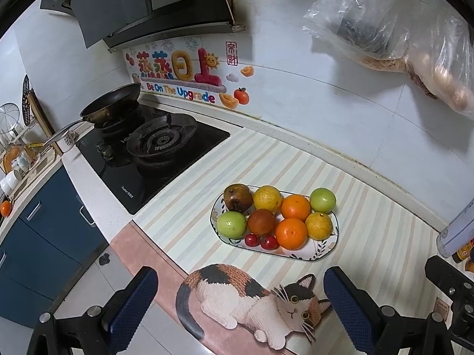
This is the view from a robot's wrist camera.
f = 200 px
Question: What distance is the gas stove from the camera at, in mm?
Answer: 569

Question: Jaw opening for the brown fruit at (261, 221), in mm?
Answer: 53

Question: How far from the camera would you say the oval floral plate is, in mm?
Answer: 396

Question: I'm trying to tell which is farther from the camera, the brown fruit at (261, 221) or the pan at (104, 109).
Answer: pan

